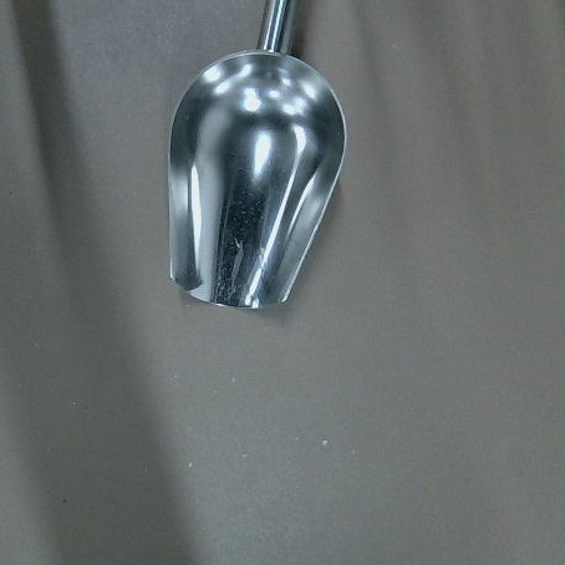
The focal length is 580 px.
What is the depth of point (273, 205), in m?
0.331
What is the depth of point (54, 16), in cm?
35.5
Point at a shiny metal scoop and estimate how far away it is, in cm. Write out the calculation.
Position in the image: (258, 197)
Edges: (172, 125), (344, 147)
Size in the image = √((344 - 172)² + (147 - 125)²) = 173 px
Actual size ≈ 9.8 cm
Distance = focal length · actual size / size in the image = 580 · 9.8 / 173 = 32.9 cm
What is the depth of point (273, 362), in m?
0.357
